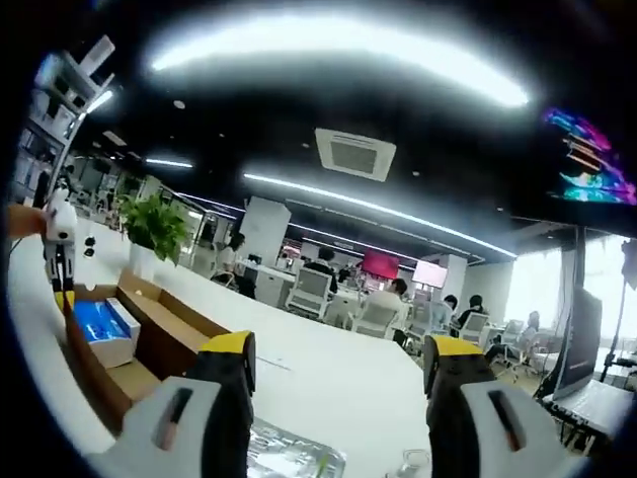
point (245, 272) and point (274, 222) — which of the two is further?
point (274, 222)

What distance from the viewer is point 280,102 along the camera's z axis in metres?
2.067

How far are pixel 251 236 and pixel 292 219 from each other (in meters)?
1.010

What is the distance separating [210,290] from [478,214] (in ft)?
12.411

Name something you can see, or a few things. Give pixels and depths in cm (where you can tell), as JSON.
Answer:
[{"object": "potted plant", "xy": [154, 223], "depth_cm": 64.2}, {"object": "blue pack", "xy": [98, 321]}, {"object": "box", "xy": [154, 344]}, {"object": "spray bottle", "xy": [412, 462]}, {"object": "silver foil pouch", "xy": [295, 456]}]

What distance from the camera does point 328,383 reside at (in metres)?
0.438

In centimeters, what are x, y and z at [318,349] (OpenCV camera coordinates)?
(-0.5, 38.4, 67.0)

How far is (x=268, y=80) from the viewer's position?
1751mm

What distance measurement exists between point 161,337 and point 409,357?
0.894 meters

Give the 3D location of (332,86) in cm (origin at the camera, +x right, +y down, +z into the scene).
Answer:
(11.0, -148.9, 169.0)

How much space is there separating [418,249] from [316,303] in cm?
302.9

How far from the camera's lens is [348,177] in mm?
3260

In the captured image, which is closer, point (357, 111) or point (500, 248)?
point (357, 111)

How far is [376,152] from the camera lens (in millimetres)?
2333

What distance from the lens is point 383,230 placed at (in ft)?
14.922

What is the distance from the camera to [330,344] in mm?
752

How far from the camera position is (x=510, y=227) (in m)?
2.700

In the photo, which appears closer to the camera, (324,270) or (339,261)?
(324,270)
